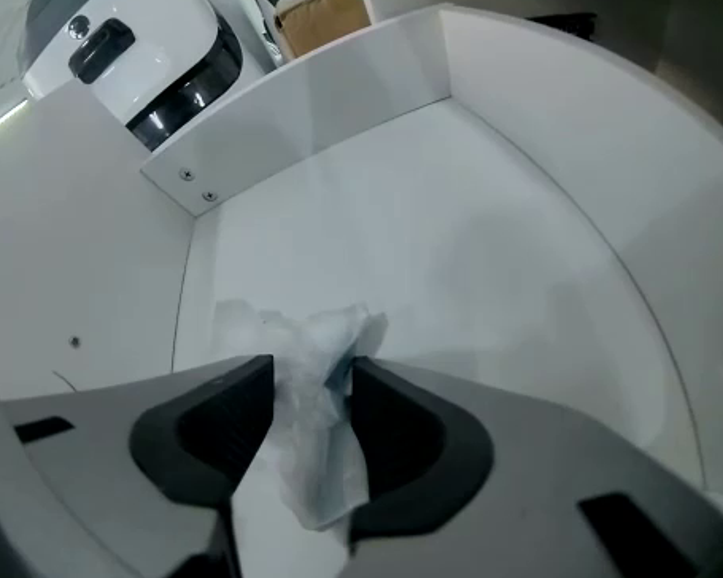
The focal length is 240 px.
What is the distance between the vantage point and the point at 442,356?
0.12 metres

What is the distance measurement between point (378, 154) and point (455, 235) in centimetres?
8.9

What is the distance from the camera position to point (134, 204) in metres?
0.13

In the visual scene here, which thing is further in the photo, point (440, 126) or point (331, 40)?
point (331, 40)

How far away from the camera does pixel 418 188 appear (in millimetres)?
150

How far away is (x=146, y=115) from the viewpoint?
1.030ft

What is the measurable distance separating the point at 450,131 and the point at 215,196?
21.5 centimetres

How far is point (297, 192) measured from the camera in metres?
0.17

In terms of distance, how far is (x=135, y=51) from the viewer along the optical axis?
0.20m

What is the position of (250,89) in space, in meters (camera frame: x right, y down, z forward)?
(-0.075, -0.139, 0.119)

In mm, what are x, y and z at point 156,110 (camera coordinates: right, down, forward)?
(-458, -391, 319)

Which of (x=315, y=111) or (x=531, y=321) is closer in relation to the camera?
(x=531, y=321)

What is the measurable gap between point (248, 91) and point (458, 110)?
0.550 feet

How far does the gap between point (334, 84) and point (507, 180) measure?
0.14 meters

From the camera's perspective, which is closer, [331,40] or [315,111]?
[315,111]

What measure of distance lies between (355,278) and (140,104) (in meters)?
0.64

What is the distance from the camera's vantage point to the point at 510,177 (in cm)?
13.6

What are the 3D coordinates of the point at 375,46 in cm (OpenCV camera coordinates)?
(1.9, -16.9, 11.9)

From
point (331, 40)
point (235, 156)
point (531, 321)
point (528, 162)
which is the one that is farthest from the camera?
point (331, 40)

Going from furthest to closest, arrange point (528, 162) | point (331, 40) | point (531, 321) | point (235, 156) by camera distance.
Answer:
point (331, 40), point (235, 156), point (528, 162), point (531, 321)

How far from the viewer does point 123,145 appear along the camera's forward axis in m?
0.12

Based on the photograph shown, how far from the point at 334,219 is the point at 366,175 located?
0.141 ft

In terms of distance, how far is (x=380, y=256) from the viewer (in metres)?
0.14
